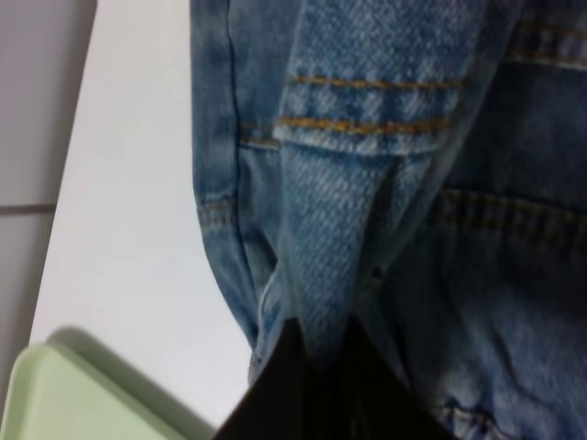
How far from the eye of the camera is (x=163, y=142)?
22.1 centimetres

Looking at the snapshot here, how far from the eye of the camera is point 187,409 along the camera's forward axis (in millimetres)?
217

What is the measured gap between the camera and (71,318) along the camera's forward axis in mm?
268

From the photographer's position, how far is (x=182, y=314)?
21.8 centimetres

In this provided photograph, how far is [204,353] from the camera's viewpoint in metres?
0.21
